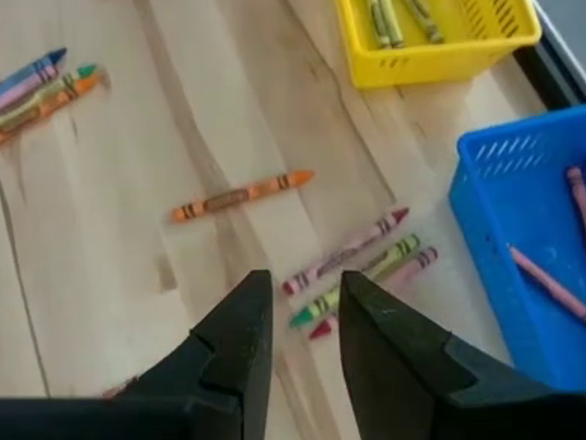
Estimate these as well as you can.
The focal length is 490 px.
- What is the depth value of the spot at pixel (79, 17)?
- 34.0 centimetres
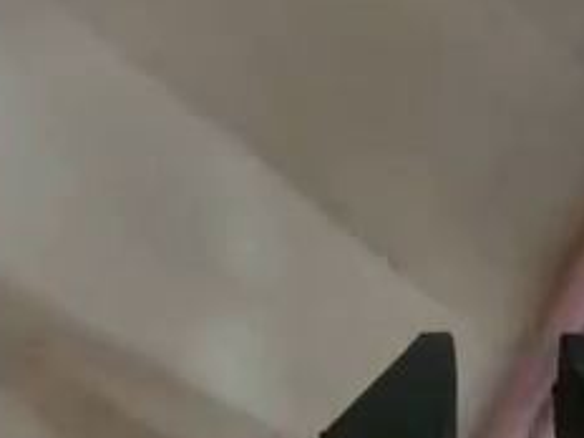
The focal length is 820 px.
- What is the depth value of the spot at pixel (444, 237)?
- 13.0 centimetres
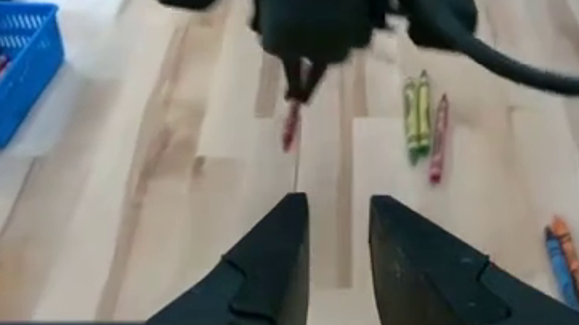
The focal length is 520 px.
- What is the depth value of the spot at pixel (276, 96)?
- 47.3 centimetres
